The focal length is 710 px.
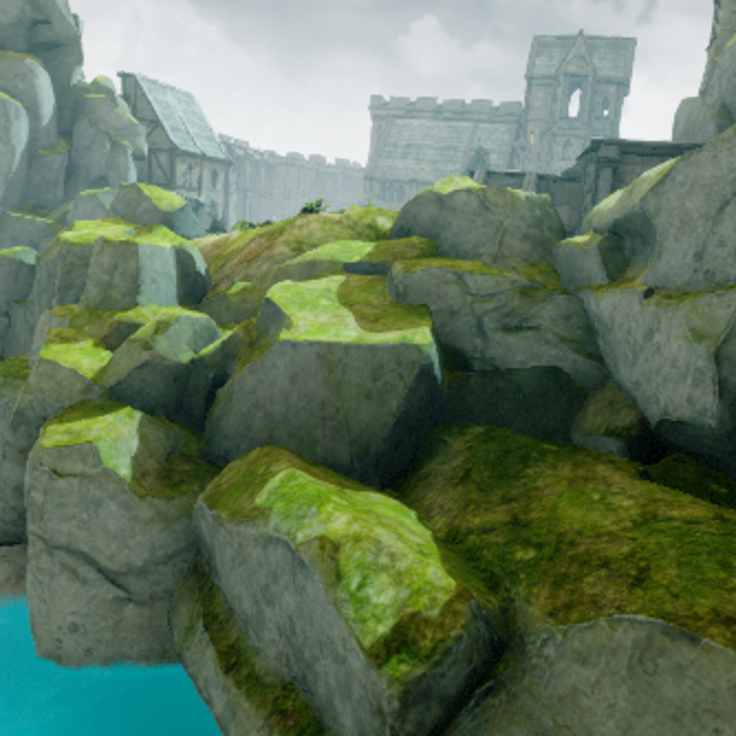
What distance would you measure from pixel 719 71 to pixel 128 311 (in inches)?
1007

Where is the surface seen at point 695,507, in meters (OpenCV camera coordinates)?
(4.78, 2.01, 10.09)

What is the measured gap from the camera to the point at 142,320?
704 inches

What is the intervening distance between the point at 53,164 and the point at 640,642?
46.7 meters

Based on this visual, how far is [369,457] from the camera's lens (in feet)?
43.1

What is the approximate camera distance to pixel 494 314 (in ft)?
52.5

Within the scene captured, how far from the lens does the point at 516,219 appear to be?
660 inches

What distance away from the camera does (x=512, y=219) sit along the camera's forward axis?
1674cm

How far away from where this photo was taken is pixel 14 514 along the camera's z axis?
1585 centimetres

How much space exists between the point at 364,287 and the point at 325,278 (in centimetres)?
127

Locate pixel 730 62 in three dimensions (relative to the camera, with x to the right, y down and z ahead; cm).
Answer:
(1499, -1264, 2745)

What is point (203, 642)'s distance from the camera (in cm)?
1198

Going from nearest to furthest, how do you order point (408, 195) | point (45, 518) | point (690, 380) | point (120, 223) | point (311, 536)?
point (311, 536) → point (690, 380) → point (45, 518) → point (120, 223) → point (408, 195)

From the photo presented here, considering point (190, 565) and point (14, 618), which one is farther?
point (14, 618)

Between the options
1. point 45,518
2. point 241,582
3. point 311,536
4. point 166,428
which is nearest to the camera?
point 311,536

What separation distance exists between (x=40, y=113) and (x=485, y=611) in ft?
151

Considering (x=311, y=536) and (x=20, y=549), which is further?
(x=20, y=549)

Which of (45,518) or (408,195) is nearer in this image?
(45,518)

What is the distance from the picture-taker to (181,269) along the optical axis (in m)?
20.2

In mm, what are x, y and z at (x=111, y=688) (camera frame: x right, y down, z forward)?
(-4928, 6170, 14471)

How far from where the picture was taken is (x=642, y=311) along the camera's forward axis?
490 inches

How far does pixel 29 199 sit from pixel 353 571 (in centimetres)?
4351

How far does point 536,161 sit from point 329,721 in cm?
6688
